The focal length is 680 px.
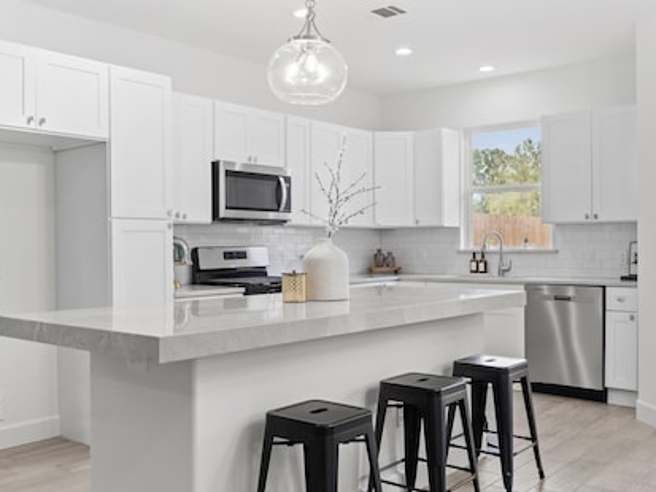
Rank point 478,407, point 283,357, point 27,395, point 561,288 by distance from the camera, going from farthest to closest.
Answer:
1. point 561,288
2. point 27,395
3. point 478,407
4. point 283,357

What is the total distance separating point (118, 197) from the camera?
406cm

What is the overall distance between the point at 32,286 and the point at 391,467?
2.51 m

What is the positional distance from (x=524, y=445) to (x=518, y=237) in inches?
106

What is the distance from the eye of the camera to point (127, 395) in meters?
2.46

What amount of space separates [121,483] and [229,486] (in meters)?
0.44

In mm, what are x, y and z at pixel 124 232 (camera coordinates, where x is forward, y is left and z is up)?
(4072, 1224, 81)

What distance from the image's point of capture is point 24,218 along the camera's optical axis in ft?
13.8

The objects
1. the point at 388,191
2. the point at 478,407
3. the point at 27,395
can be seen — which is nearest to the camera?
the point at 478,407

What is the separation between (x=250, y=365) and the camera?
246 centimetres

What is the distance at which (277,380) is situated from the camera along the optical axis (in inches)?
102

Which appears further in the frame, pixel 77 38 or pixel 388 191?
pixel 388 191

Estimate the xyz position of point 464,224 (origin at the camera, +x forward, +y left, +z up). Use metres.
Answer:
(6.71, -1.32, 0.21)

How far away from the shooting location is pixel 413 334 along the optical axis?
10.9 ft

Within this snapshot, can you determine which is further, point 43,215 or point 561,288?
point 561,288

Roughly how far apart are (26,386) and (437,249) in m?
4.04

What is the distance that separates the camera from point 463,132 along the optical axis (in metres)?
6.67

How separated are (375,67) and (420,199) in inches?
52.7

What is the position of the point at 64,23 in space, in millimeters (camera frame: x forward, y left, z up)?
(4415, 1714, 1448)

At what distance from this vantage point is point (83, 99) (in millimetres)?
3937

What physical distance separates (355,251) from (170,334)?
495cm

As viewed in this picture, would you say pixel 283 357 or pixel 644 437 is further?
pixel 644 437

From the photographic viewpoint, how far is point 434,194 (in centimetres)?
650
